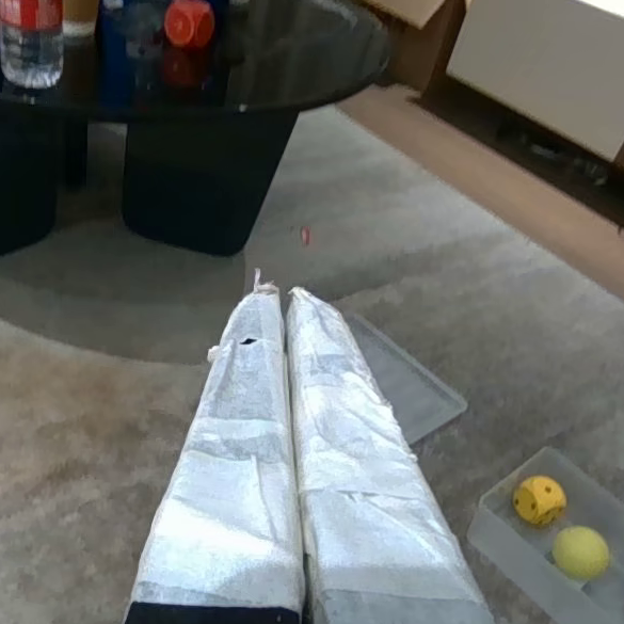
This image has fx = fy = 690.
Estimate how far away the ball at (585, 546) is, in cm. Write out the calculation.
Actual span: about 6.6 cm
Edge pixels: (562, 570), (598, 534)
Span in pixels = sqrt((598 - 562)^2 + (570 - 534)^2) = 51 px
Depth = focal length * actual span / span in pixels = 690 * 6.6 / 51 = 89.3 cm
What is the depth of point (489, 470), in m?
1.035
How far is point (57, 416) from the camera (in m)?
0.980
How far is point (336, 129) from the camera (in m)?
1.944
